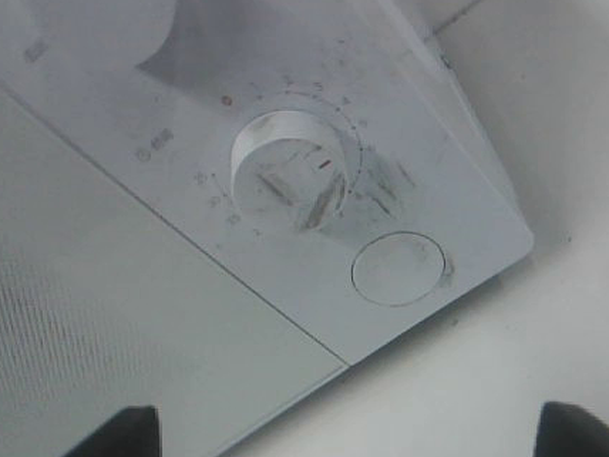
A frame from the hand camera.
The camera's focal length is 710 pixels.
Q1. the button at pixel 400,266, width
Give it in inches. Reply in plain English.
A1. Width-wise, the button at pixel 400,266 comes in at 1.4 in.

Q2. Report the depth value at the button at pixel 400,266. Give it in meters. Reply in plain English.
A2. Looking through the camera, the button at pixel 400,266 is about 0.265 m away.

